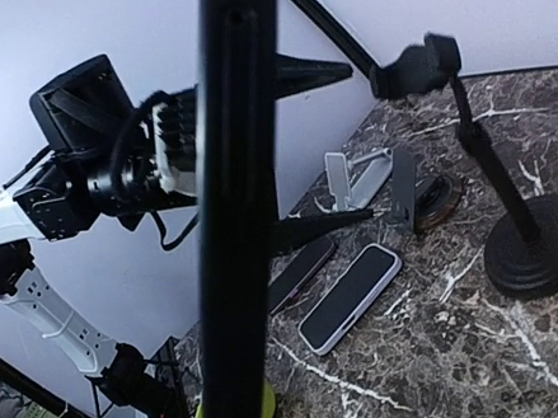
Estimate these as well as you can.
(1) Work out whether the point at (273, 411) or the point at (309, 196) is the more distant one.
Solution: the point at (309, 196)
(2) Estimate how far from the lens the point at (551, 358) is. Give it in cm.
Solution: 28.4 cm
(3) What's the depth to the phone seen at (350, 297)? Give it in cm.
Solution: 51.6 cm
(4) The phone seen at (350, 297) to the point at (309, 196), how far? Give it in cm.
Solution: 36.0 cm
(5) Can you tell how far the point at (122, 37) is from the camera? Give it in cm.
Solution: 75.5 cm
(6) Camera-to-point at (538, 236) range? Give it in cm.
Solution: 35.1 cm
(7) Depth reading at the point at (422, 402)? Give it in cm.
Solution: 35.0 cm
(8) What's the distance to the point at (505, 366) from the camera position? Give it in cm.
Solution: 31.3 cm
